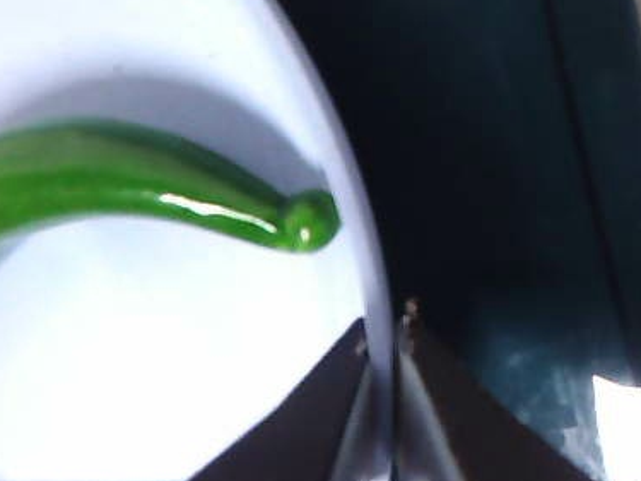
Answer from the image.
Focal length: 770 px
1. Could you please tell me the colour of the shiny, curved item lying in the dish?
It is green.
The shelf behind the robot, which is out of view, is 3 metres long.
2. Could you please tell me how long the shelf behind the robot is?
It is 3 metres long.
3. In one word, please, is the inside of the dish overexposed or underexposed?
Overexposed
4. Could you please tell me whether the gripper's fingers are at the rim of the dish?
Yes, they are.
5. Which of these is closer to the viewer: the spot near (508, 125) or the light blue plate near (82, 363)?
The spot near (508, 125), it seems.
